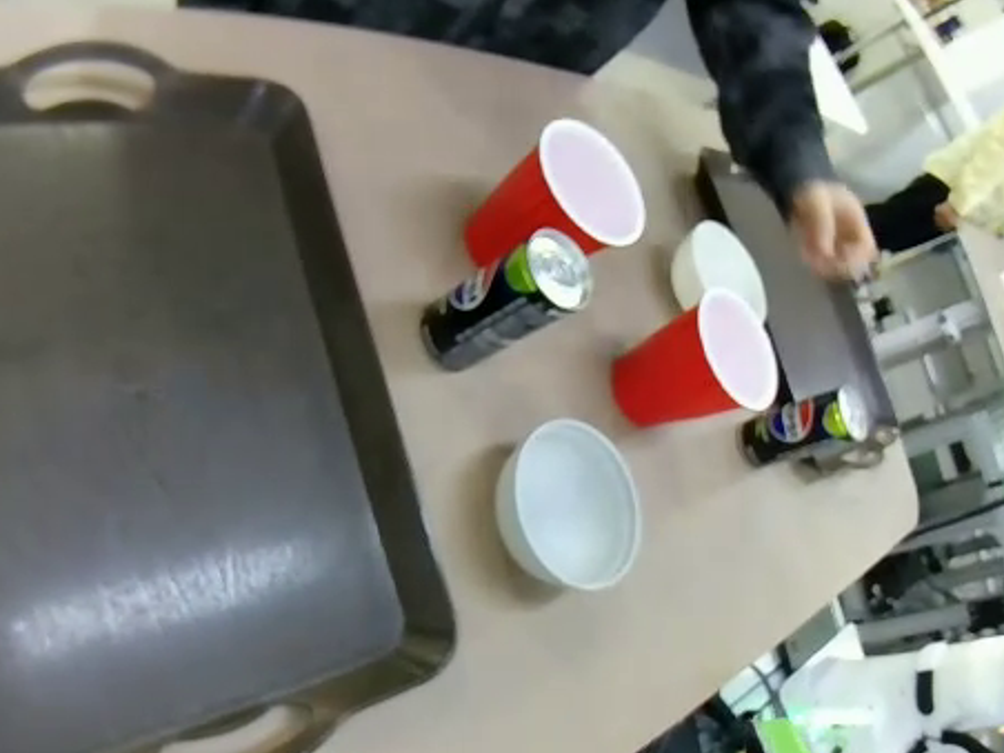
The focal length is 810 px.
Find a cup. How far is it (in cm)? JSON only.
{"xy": [571, 185], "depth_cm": 52.1}
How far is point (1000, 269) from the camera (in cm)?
216.0
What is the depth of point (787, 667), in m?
0.960
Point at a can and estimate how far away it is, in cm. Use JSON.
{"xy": [543, 283], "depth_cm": 45.4}
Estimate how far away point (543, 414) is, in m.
0.589
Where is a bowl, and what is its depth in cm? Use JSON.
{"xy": [567, 496], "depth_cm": 54.6}
